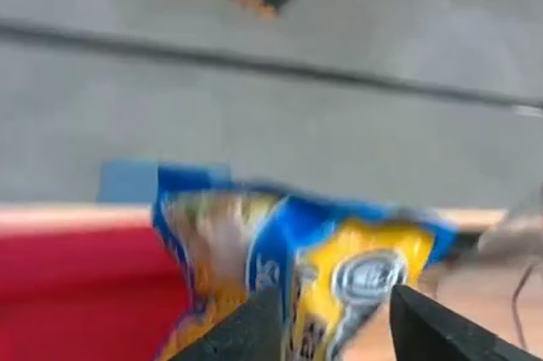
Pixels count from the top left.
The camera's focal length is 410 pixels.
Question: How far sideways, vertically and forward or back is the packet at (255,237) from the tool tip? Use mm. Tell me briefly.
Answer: Move 26 millimetres to the left, 5 millimetres up and 36 millimetres forward.

